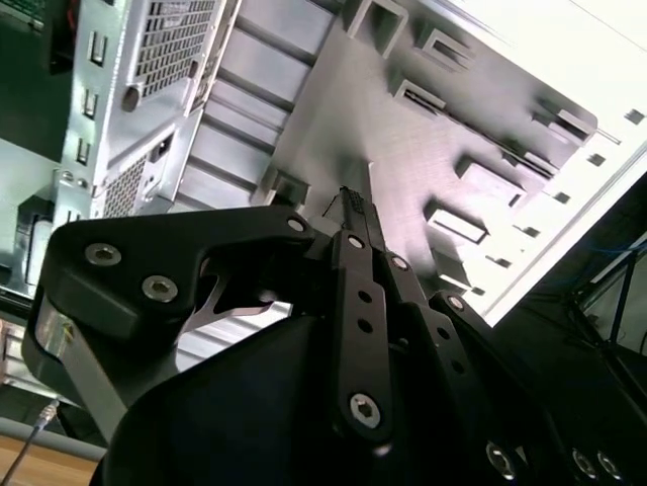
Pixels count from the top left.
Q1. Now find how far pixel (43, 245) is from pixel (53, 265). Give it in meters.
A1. 0.152 m

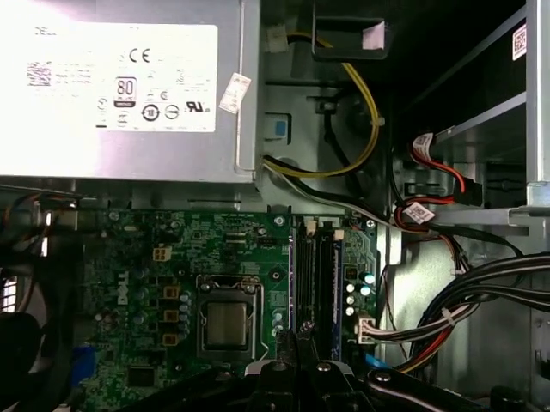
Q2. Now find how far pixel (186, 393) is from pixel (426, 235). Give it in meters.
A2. 0.252 m

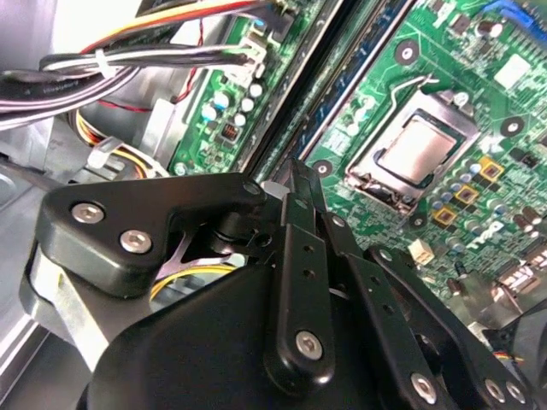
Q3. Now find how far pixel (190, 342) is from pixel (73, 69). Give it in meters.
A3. 0.110 m

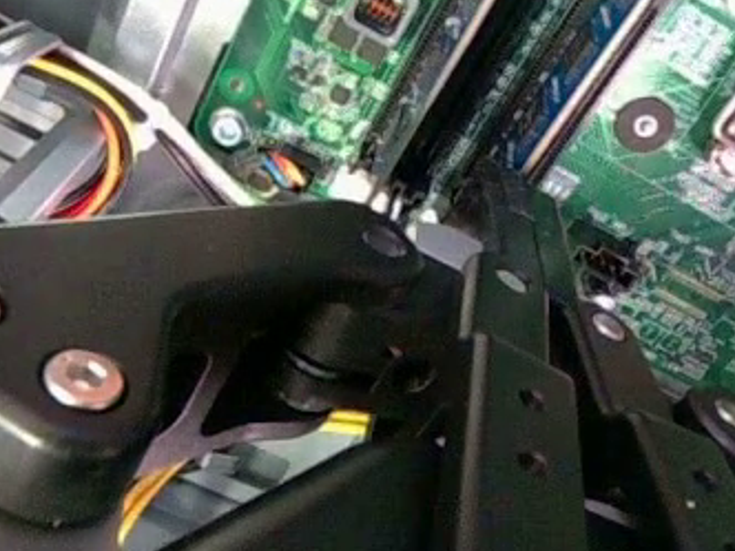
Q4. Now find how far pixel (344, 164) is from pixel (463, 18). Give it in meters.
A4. 0.048 m

